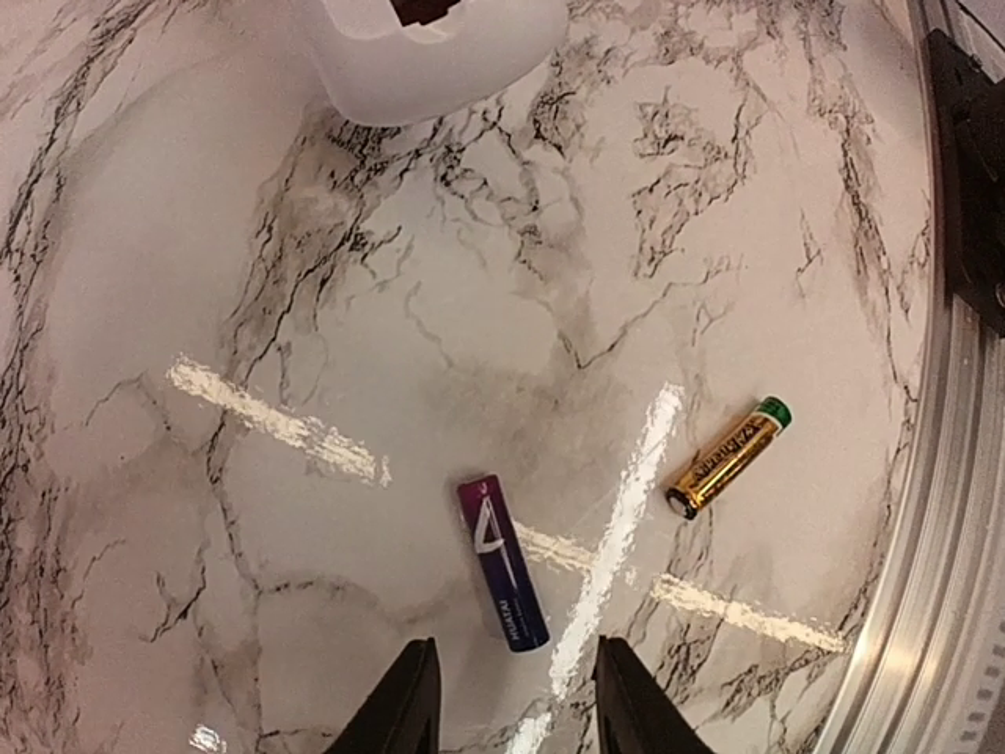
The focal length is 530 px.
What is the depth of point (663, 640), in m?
0.13
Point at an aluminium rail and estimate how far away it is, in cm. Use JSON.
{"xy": [942, 472], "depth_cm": 15.4}
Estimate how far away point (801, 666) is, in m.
0.13
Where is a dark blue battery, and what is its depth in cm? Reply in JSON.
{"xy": [503, 563], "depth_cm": 11.6}
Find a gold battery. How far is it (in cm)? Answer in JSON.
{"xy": [727, 459], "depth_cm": 12.9}
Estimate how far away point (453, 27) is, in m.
0.07
